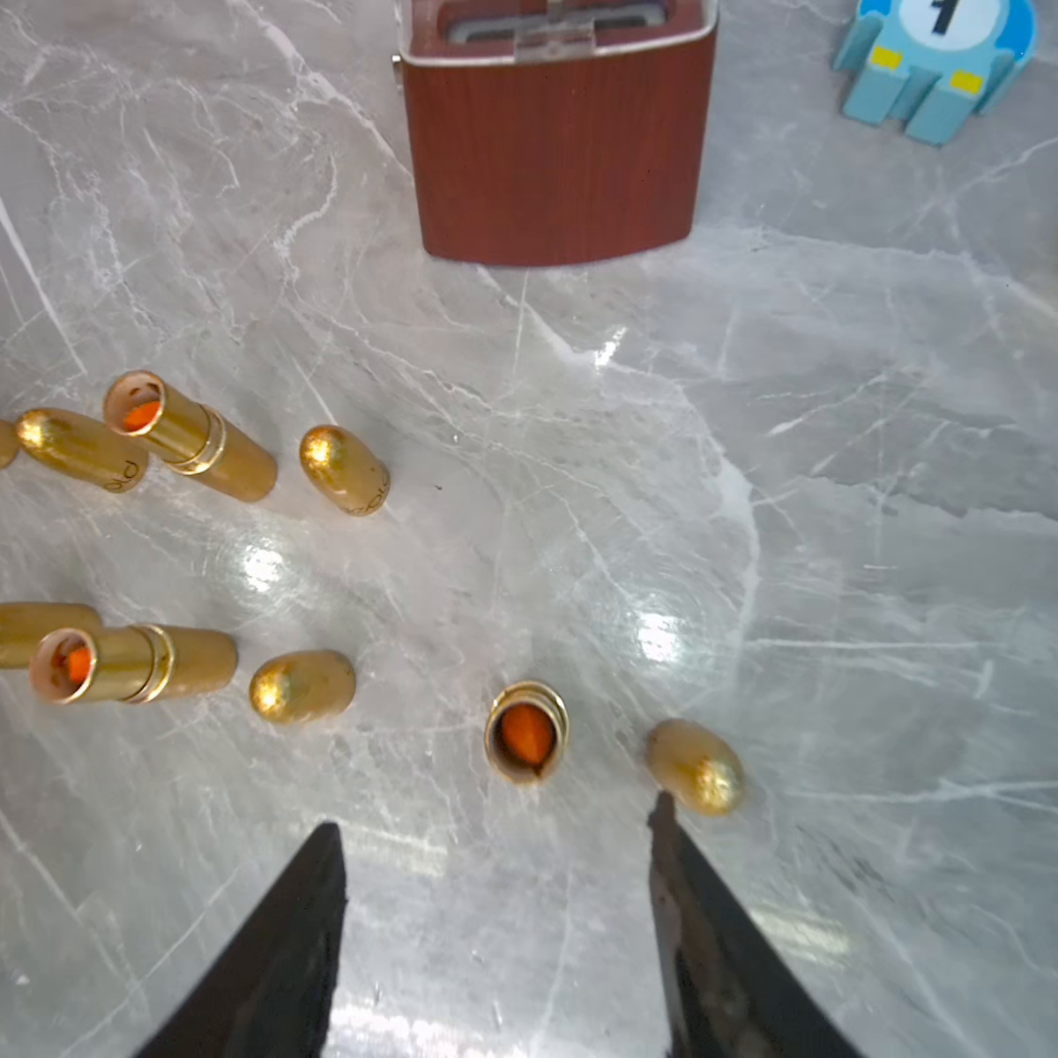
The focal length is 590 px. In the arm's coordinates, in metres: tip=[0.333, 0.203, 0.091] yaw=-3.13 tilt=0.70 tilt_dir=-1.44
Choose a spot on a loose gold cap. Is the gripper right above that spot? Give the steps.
Loose gold cap: at (343, 473)
Spot straight below the gripper: (529, 771)
Offset right in the picture ≈ -0.050 m
Offset up in the picture ≈ 0.077 m
Picture right, in the arm's axes = (cos(yaw), sin(yaw)) = (cos(-3.13), sin(-3.13)) = (-1.000, -0.012)
Picture up, in the arm's axes = (-sin(yaw), cos(yaw)) = (0.012, -1.000)
Move = offset right × picture right + offset up × picture up = -0.050 × (-1.000, -0.012) + 0.077 × (0.012, -1.000) = (0.051, -0.076) m
Goal = tip + move = (0.333, 0.203) + (0.051, -0.076) = (0.384, 0.127) m
Distance to move = √(0.051² + (-0.076)²) = 0.092 m
Lined up (within 0.02 m)? 0.092 ≥ 0.02, so no
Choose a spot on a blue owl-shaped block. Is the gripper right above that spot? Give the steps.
Blue owl-shaped block: at (934, 55)
Spot straight below the gripper: (529, 771)
Offset right in the picture ≈ 0.132 m
Offset up in the picture ≈ 0.206 m
Picture right, in the arm's axes = (cos(yaw), sin(yaw)) = (cos(-3.13), sin(-3.13)) = (-1.000, -0.012)
Picture up, in the arm's axes = (-sin(yaw), cos(yaw)) = (0.012, -1.000)
Move = offset right × picture right + offset up × picture up = 0.132 × (-1.000, -0.012) + 0.206 × (0.012, -1.000) = (-0.130, -0.208) m
Goal = tip + move = (0.333, 0.203) + (-0.130, -0.208) = (0.203, -0.005) m
Distance to move = √((-0.130)² + (-0.208)²) = 0.245 m
Lined up (within 0.02 m)? 0.245 ≥ 0.02, so no
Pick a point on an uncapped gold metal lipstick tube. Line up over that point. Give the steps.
Uncapped gold metal lipstick tube: at (526, 733)
Spot straight below the gripper: (529, 771)
Offset right in the picture ≈ 0.002 m
Offset up in the picture ≈ 0.015 m
Picture right, in the arm's axes = (cos(yaw), sin(yaw)) = (cos(-3.13), sin(-3.13)) = (-1.000, -0.012)
Picture up, in the arm's axes = (-sin(yaw), cos(yaw)) = (0.012, -1.000)
Move = offset right × picture right + offset up × picture up = 0.002 × (-1.000, -0.012) + 0.015 × (0.012, -1.000) = (-0.002, -0.015) m
Goal = tip + move = (0.333, 0.203) + (-0.002, -0.015) = (0.331, 0.188) m
Distance to move = √((-0.002)² + (-0.015)²) = 0.015 m
Lined up already (within 0.02 m)? 0.015 < 0.02, so yes
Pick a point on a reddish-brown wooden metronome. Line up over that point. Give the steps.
Reddish-brown wooden metronome: at (559, 155)
Spot straight below the gripper: (529, 771)
Offset right in the picture ≈ 0.012 m
Offset up in the picture ≈ 0.166 m
Picture right, in the arm's axes = (cos(yaw), sin(yaw)) = (cos(-3.13), sin(-3.13)) = (-1.000, -0.012)
Picture up, in the arm's axes = (-sin(yaw), cos(yaw)) = (0.012, -1.000)
Move = offset right × picture right + offset up × picture up = 0.012 × (-1.000, -0.012) + 0.166 × (0.012, -1.000) = (-0.010, -0.166) m
Goal = tip + move = (0.333, 0.203) + (-0.010, -0.166) = (0.323, 0.037) m
Distance to move = √((-0.010)² + (-0.166)²) = 0.166 m
Lined up already (within 0.02 m)? 0.166 ≥ 0.02, so no
